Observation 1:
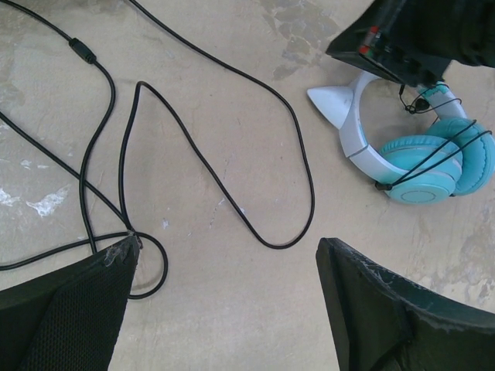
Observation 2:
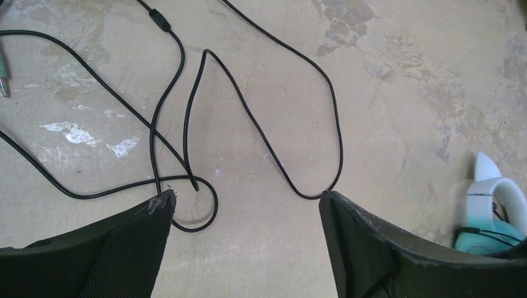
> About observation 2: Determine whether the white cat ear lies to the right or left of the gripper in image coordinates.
right
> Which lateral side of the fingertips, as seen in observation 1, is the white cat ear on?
right
